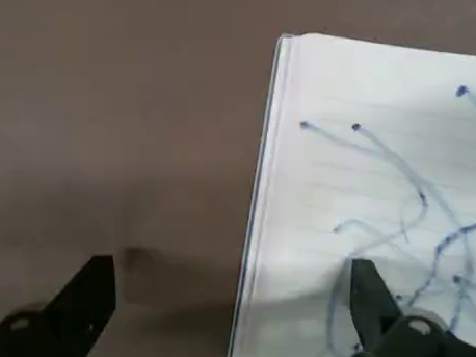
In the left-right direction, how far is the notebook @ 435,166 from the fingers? I'd say 7.2 centimeters to the right.
